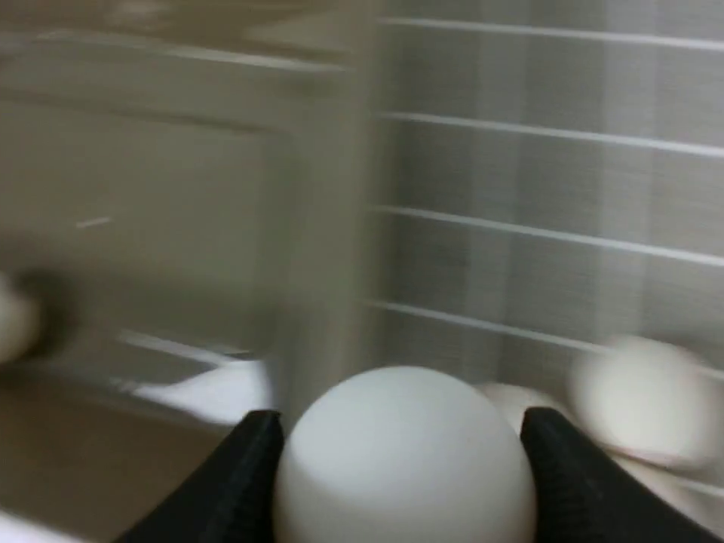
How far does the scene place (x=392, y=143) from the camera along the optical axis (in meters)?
0.285

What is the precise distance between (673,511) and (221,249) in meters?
0.242

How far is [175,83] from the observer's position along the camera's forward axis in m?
0.312

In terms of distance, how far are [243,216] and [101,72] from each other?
0.330 ft

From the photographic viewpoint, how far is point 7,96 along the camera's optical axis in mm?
338

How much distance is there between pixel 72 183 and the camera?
0.323 m

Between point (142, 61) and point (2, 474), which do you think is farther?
point (142, 61)

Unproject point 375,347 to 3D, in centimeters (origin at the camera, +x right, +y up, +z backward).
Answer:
(0.6, -3.1, -27.8)

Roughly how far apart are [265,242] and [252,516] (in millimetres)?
207

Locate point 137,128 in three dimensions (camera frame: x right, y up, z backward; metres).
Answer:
(-0.102, 0.065, -0.315)

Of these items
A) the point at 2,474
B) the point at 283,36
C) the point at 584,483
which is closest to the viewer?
the point at 584,483

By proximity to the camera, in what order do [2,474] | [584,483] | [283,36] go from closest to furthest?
1. [584,483]
2. [2,474]
3. [283,36]

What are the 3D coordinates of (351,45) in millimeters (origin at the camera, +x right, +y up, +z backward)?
(-5, 96, -293)

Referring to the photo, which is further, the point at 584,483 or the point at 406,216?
the point at 406,216

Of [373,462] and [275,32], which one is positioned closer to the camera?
[373,462]

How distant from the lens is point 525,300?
10.38 inches

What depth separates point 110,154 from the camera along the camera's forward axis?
1.044 ft

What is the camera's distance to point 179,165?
308mm

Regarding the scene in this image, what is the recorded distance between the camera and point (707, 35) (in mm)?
256

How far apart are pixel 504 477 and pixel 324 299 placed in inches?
7.76

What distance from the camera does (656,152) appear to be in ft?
0.842

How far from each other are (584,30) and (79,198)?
0.232 metres

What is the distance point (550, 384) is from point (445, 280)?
0.057 metres
